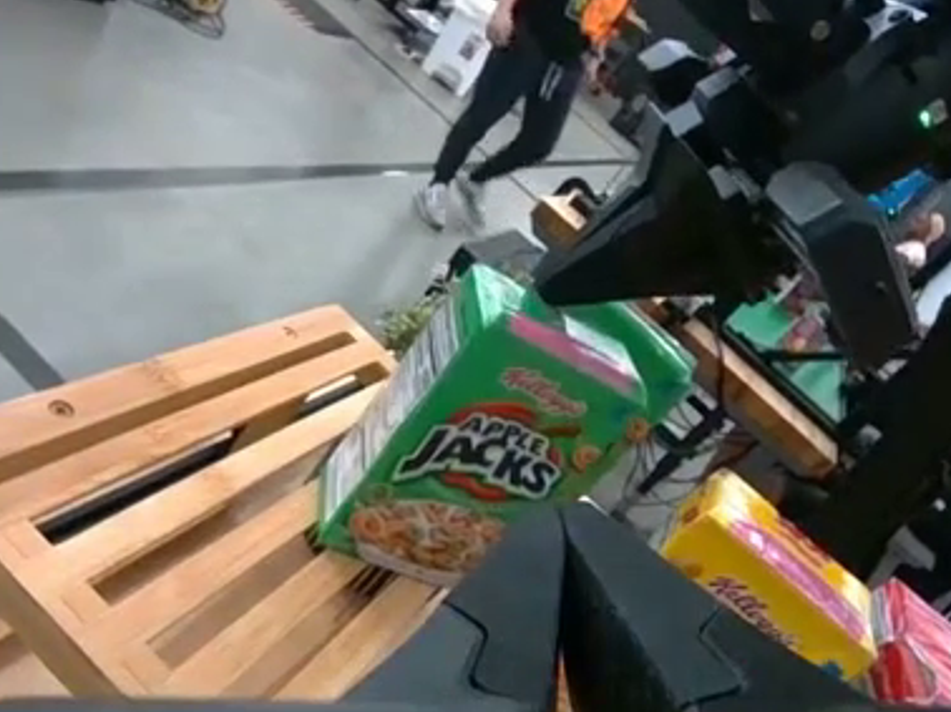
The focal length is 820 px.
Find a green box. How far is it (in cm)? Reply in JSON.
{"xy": [532, 305], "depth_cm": 29.8}
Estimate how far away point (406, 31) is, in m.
5.222
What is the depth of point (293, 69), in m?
3.821
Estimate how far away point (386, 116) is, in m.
4.140
